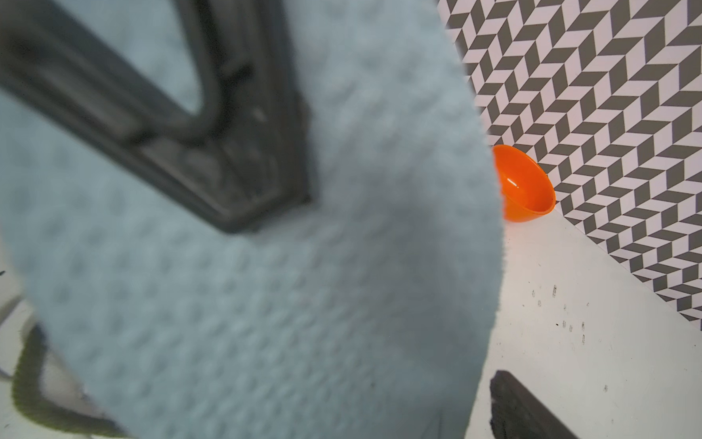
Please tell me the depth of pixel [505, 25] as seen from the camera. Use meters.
Maybe 0.388 meters.
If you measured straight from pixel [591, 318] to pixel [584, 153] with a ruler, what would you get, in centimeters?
Best guess: 22.7 centimeters.
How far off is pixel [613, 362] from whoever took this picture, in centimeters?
That's 34.8 centimeters.
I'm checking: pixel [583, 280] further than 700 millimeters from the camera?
no
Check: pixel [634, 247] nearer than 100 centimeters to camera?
yes
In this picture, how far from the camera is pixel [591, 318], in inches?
Maybe 14.8 inches.
